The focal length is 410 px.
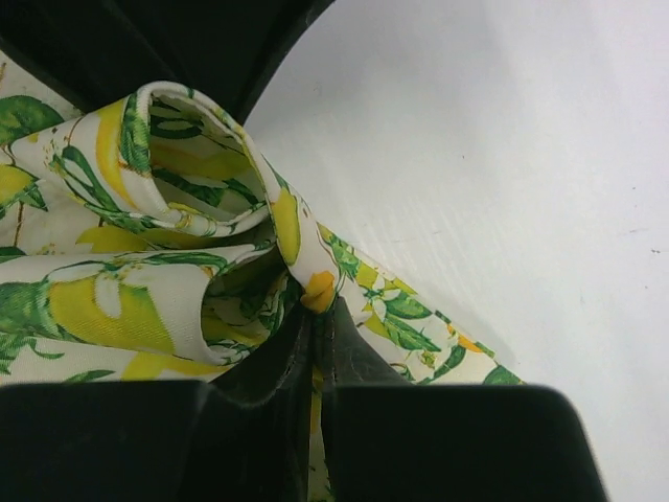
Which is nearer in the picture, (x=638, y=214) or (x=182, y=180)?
(x=182, y=180)

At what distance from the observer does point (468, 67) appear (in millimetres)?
174

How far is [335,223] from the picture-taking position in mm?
166

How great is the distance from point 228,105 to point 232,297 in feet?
0.211

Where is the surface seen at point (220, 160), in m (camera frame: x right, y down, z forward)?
(-0.036, -0.029, 0.128)

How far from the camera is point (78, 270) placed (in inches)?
4.20

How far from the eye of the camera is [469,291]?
0.184 m

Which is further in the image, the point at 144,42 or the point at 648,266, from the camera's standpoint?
the point at 648,266

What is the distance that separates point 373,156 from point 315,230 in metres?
0.057

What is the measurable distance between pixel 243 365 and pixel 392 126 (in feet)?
0.389

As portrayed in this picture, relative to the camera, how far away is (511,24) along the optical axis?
0.579ft

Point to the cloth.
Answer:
(156, 251)

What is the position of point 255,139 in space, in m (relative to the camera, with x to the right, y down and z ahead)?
(-0.030, -0.043, 0.155)

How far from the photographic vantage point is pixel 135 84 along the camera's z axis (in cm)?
9.4

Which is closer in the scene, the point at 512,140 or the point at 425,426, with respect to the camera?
the point at 425,426

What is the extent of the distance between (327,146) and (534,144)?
9.6 cm

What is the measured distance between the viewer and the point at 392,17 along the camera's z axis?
16.3cm

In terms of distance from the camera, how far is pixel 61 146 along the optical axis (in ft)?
0.351
